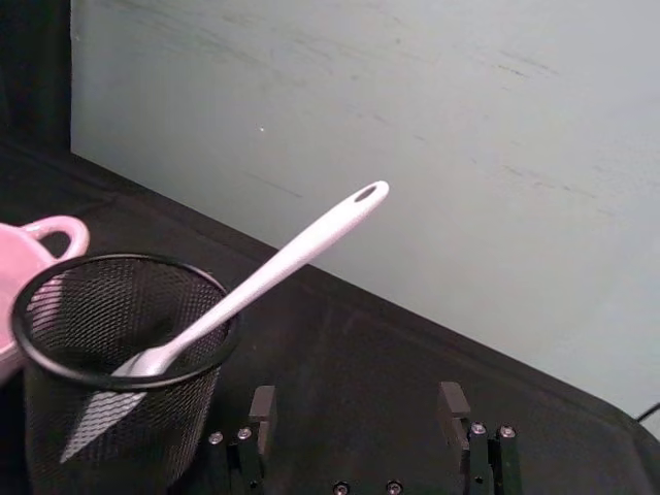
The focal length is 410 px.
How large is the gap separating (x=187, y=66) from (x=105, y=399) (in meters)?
0.728

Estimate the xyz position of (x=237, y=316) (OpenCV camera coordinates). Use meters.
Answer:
(-0.044, 0.033, 0.196)

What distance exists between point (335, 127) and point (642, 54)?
1.456 feet

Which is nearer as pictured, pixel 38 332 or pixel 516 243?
pixel 38 332

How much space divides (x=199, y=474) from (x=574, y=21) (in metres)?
0.683

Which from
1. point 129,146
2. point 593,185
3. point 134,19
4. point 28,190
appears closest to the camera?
point 28,190

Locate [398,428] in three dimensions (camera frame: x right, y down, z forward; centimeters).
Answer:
(5.2, 13.5, 30.1)

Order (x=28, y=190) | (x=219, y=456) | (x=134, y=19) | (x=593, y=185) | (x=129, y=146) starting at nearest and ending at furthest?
(x=219, y=456)
(x=28, y=190)
(x=593, y=185)
(x=134, y=19)
(x=129, y=146)

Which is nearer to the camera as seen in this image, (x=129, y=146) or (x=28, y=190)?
(x=28, y=190)

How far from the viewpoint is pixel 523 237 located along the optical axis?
67.9 centimetres

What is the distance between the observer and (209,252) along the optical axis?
1.336 feet

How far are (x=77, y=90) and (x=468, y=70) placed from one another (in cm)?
75.6

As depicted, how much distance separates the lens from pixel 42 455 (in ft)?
0.553

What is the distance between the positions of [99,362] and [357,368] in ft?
0.641

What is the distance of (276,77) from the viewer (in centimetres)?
69.6

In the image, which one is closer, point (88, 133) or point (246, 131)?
point (246, 131)

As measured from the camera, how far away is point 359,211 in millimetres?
174

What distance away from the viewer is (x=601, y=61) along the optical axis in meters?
0.560

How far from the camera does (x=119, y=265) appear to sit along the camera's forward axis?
0.663 ft

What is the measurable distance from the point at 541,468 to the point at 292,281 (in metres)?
0.262

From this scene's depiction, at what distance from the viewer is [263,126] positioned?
0.735 metres

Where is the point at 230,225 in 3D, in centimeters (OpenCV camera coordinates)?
(-20.3, -4.7, 83.3)

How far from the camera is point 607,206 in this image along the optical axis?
0.626 metres
